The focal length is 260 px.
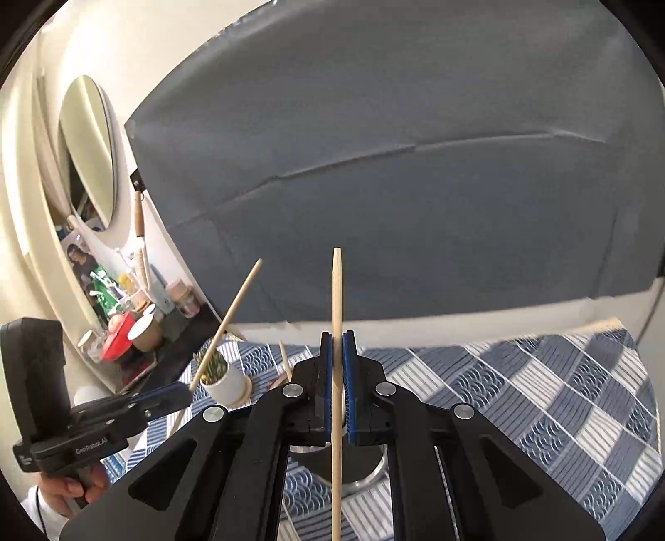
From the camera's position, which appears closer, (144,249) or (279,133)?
(279,133)

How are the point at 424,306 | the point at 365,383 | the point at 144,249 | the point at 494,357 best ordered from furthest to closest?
the point at 144,249 > the point at 424,306 > the point at 494,357 > the point at 365,383

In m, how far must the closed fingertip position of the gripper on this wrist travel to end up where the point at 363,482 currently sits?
0.259

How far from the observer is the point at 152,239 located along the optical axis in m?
0.584

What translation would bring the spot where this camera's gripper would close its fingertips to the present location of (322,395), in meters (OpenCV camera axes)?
(-0.004, 0.002, -0.051)

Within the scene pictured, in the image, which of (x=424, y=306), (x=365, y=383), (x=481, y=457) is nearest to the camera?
(x=481, y=457)

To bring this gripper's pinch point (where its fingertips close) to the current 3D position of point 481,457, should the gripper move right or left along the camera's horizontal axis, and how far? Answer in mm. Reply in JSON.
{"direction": "right", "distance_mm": 37}

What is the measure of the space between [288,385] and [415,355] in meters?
0.373

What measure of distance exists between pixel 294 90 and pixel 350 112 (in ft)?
0.298

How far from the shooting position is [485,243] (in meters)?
0.341

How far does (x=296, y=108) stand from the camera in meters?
0.307

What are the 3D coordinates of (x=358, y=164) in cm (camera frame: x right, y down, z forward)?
(3.8, -15.8, 33.4)

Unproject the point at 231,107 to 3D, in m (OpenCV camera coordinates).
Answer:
(-0.161, -0.274, 0.325)

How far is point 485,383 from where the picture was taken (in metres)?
0.311

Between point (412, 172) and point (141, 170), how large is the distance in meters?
0.598

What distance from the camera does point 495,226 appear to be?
320 mm

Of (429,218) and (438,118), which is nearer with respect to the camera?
(438,118)

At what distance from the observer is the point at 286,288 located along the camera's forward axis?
1.710 feet

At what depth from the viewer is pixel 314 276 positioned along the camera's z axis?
1.574 feet

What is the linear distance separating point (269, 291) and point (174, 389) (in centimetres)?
39.3

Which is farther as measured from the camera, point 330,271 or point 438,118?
point 330,271

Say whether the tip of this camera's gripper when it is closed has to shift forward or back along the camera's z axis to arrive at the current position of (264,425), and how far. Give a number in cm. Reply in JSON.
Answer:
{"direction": "back", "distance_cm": 6.9}

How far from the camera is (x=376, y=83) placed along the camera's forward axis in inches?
10.20

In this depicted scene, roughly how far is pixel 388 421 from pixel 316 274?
1.358 feet

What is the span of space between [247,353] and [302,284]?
210 millimetres

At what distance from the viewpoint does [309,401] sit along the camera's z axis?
0.077m

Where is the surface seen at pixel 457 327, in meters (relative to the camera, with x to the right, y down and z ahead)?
(0.231, 0.091, 0.419)
